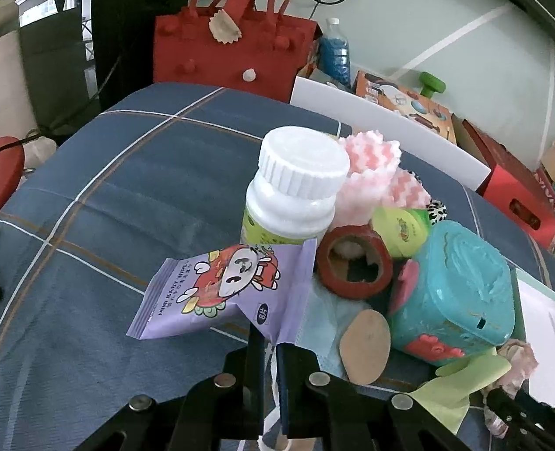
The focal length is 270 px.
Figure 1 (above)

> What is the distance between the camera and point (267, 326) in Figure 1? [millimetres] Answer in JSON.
{"estimate_mm": 105}
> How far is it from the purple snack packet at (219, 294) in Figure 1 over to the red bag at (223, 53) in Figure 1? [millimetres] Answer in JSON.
{"estimate_mm": 467}
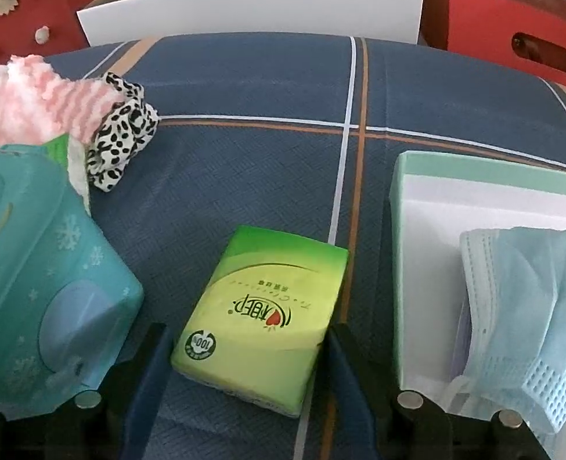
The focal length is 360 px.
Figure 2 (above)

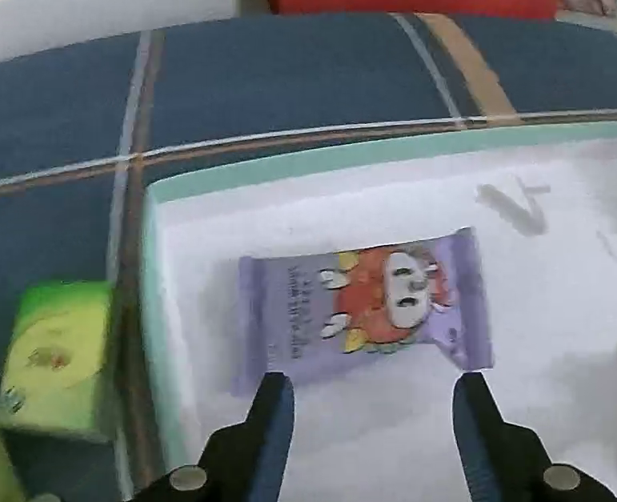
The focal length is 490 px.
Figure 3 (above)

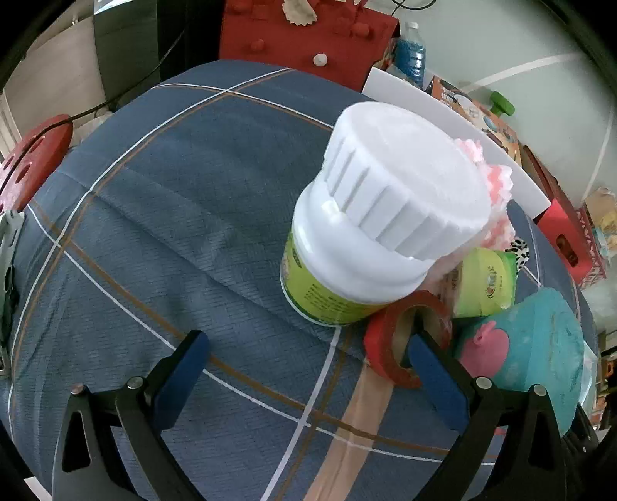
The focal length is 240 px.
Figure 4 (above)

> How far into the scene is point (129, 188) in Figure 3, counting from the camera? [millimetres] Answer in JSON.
{"estimate_mm": 249}
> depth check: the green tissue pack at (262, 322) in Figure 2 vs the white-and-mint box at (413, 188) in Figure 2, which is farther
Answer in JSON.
{"estimate": "white-and-mint box"}
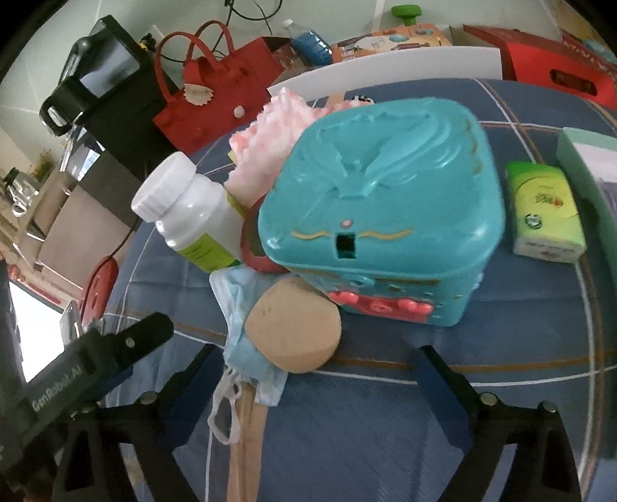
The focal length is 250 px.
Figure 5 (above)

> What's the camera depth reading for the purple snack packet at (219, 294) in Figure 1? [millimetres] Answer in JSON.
{"estimate_mm": 117}
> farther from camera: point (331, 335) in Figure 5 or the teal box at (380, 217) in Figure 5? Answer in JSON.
{"estimate": "point (331, 335) in Figure 5"}
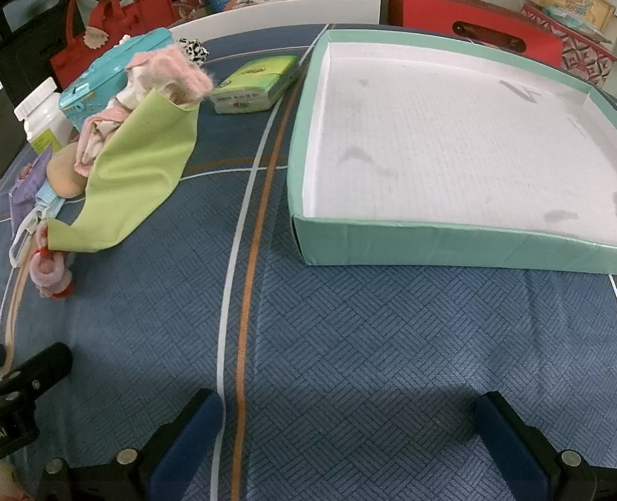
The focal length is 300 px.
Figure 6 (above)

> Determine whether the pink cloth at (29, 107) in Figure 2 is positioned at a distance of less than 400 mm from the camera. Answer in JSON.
{"estimate": true}
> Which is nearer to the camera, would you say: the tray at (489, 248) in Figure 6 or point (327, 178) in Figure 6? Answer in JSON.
{"estimate": "tray at (489, 248) in Figure 6"}
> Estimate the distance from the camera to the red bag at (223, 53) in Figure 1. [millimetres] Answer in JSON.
{"estimate_mm": 417}
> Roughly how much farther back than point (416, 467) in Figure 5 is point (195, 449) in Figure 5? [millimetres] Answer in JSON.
{"estimate_mm": 49}
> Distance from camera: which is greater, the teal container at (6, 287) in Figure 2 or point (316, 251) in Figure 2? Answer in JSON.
{"estimate": "point (316, 251) in Figure 2"}
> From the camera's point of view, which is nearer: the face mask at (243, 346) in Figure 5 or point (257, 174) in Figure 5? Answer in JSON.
{"estimate": "face mask at (243, 346) in Figure 5"}
